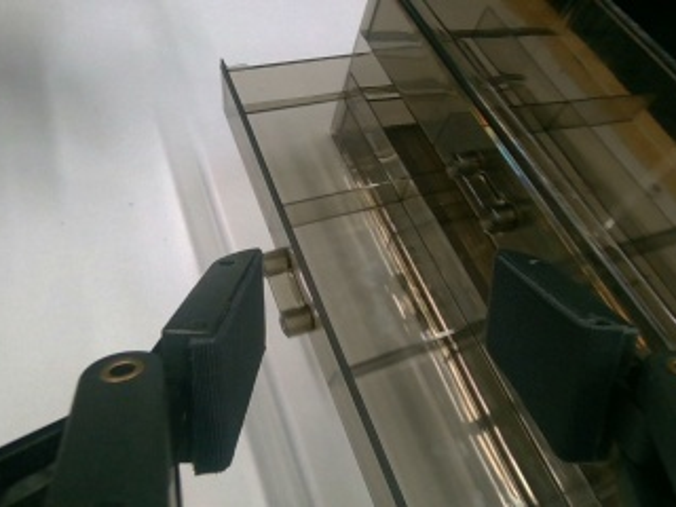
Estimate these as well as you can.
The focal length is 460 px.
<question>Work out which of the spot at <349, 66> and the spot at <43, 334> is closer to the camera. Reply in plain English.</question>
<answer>Going with the spot at <43, 334>.</answer>
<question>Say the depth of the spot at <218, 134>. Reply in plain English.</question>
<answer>It's roughly 27.0 cm from the lens.</answer>
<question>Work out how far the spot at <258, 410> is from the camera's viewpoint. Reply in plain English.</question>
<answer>Around 19.1 cm.</answer>
